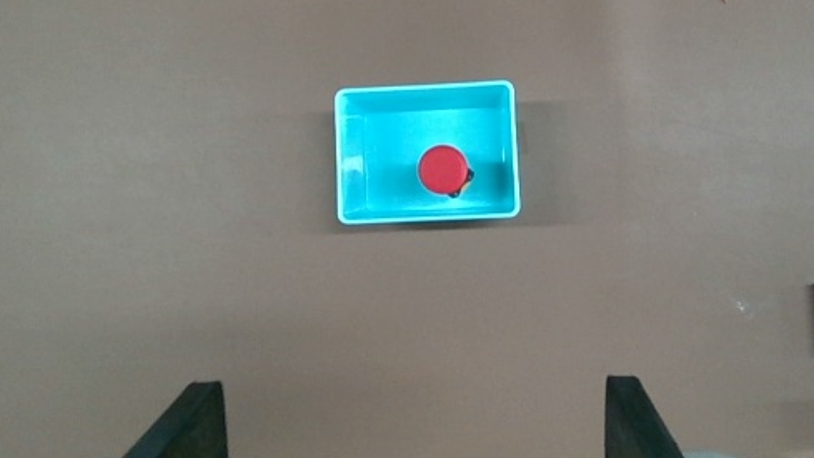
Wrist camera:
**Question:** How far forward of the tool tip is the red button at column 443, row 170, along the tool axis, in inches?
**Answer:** Approximately 13.4 in

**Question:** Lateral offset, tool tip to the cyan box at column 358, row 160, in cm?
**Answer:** Left 8.0 cm

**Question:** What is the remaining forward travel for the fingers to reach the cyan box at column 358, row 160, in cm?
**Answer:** Approximately 41.0 cm

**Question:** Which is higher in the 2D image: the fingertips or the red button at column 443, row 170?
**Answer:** The red button at column 443, row 170

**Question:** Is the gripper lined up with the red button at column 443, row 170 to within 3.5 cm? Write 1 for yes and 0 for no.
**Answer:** 1

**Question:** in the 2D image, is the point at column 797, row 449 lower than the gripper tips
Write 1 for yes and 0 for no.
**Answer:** 1

